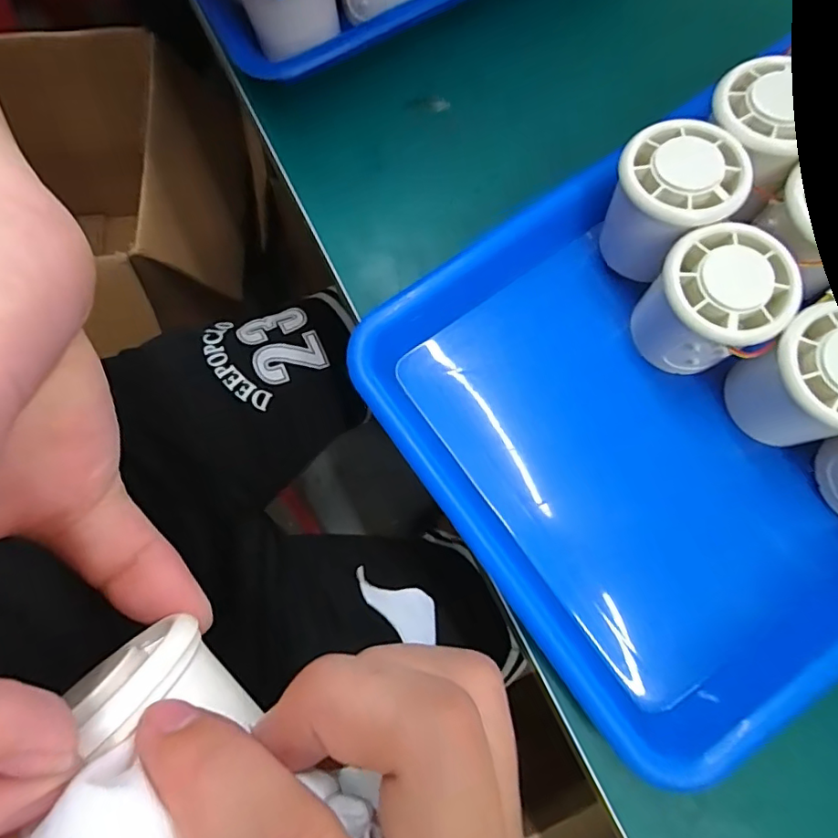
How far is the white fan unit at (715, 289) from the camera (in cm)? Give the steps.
Opposite edges: (630, 334), (794, 259)
Real size ≈ 8.7 cm
Size in the image = √((794 − 630)² + (334 − 259)²) = 180 px
Focal length ≈ 530 px
Depth = focal length × real size / size in the image = 530 × 8.7 / 180 = 25.6 cm
